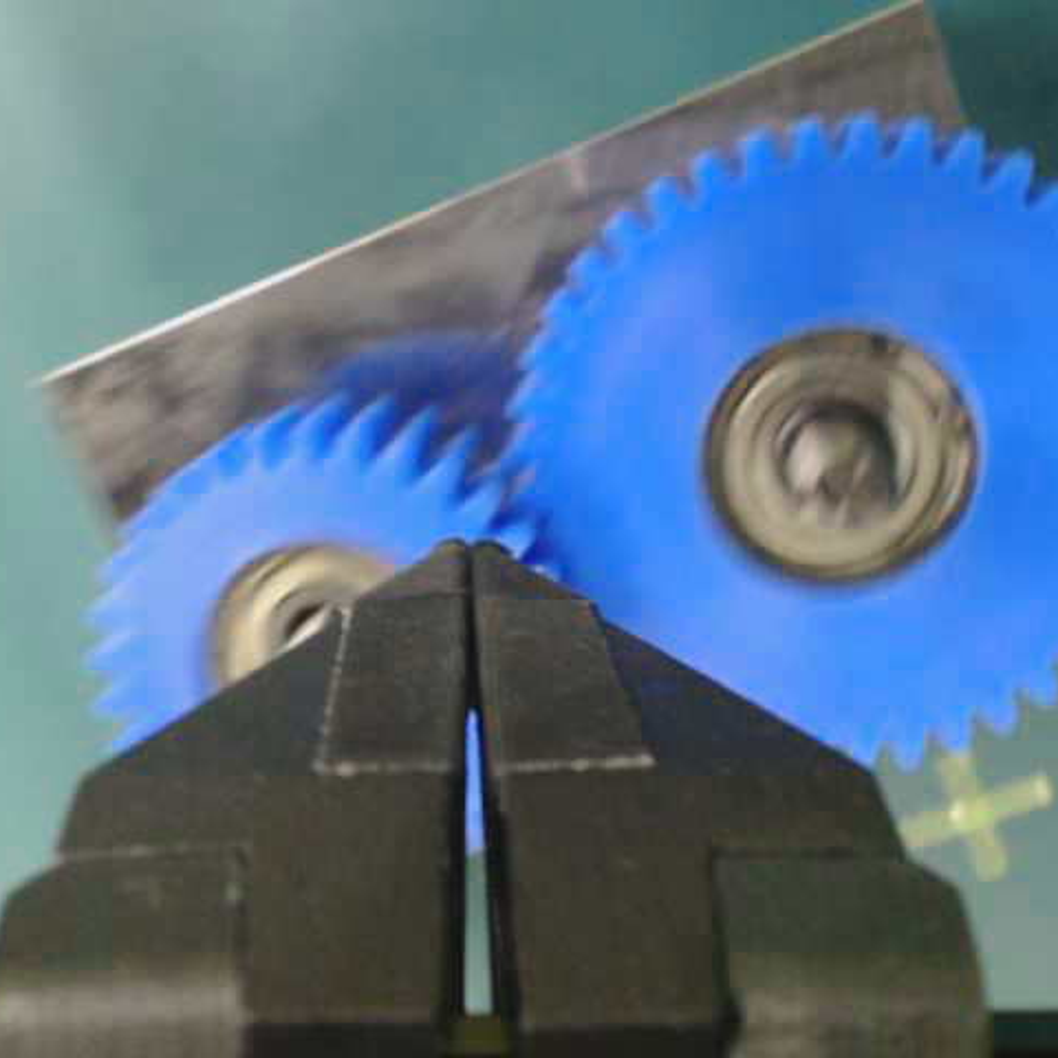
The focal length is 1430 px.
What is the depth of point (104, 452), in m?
0.23
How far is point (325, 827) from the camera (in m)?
0.09
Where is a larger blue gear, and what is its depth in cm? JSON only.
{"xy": [873, 225], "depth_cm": 16.8}
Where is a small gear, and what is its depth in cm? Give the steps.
Location: (320, 497)
Edge pixels: (99, 630), (473, 445)
Apparent span = √((473 − 99)² + (630 − 445)²) = 417 px
Physical span ≈ 5.4 cm
Depth = focal length × physical span / apparent span = 1430 × 5.4 / 417 = 18.5 cm
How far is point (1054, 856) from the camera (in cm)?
25.4
